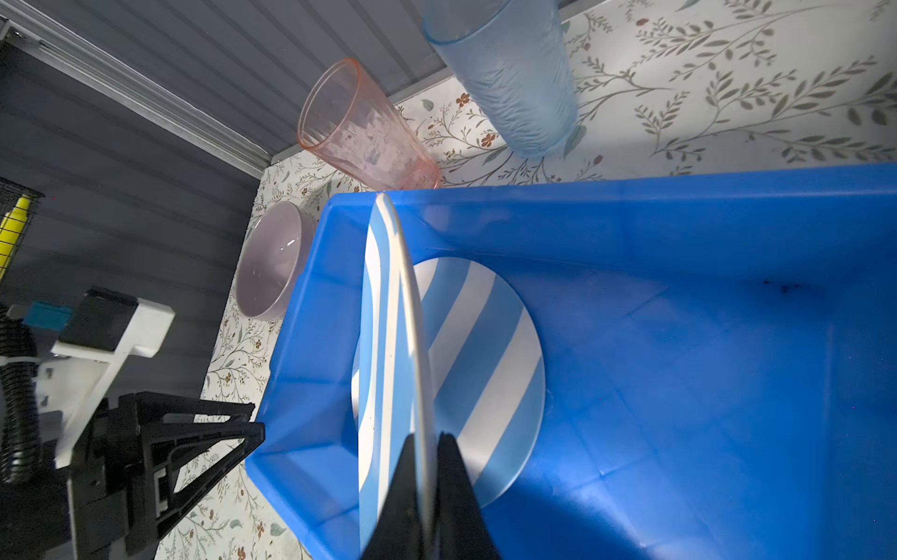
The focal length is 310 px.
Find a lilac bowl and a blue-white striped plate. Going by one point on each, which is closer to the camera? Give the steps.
Lilac bowl: pixel (275, 251), depth ≈ 48.0 cm
Blue-white striped plate: pixel (484, 348), depth ≈ 26.6 cm
Depths: 26.6 < 48.0
Closer: blue-white striped plate
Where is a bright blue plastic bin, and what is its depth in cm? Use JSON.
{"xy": [708, 296], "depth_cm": 19.6}
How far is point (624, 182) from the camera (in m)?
0.155
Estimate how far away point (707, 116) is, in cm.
22.6
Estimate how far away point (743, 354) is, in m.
0.179
